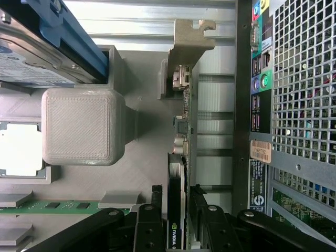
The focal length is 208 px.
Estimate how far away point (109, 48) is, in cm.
17.3
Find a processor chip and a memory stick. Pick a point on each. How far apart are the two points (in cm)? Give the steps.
Processor chip: pixel (18, 148), depth ≈ 19.5 cm
Memory stick: pixel (52, 205), depth ≈ 19.9 cm
Offset in the image plane ≈ 6.3 cm
Depth offset = 19.9 − 19.5 = 0.4 cm
Straight-line distance = √(offset in the image plane² + depth offset²) = √(6.3² + 0.4²) = 6.3 cm
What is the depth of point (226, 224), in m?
0.087
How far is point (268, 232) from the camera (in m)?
0.084
